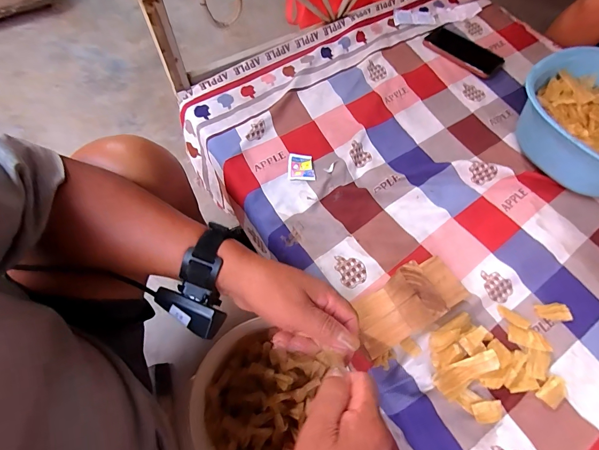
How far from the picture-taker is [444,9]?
75.3 centimetres

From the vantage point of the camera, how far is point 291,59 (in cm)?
66.4

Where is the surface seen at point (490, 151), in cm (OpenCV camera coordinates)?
(34.0, -13.2, 57.7)

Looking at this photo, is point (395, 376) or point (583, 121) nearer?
point (395, 376)

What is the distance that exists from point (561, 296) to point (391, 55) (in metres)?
0.532

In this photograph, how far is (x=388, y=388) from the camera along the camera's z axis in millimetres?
396

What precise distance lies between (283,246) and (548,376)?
37.8 centimetres

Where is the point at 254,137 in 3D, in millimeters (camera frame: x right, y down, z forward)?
(-78, -151, 567)

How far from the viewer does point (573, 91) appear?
1.727 feet

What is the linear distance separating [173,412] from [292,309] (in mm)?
578

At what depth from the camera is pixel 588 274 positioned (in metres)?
0.469

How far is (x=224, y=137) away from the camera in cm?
57.9

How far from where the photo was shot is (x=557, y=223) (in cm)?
50.6

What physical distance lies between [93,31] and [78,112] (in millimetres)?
330

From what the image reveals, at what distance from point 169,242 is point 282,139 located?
0.321 metres

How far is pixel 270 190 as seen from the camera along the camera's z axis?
0.529 m

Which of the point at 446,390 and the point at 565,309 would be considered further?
the point at 565,309

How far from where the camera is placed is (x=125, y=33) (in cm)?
115.0

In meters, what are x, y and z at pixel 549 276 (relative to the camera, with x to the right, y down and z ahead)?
(0.359, 0.074, 0.465)

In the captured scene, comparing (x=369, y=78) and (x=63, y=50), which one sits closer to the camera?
(x=369, y=78)

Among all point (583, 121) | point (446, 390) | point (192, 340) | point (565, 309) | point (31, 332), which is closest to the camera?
point (31, 332)

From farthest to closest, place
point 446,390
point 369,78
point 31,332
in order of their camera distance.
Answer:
point 369,78
point 446,390
point 31,332

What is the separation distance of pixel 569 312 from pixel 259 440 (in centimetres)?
49.7
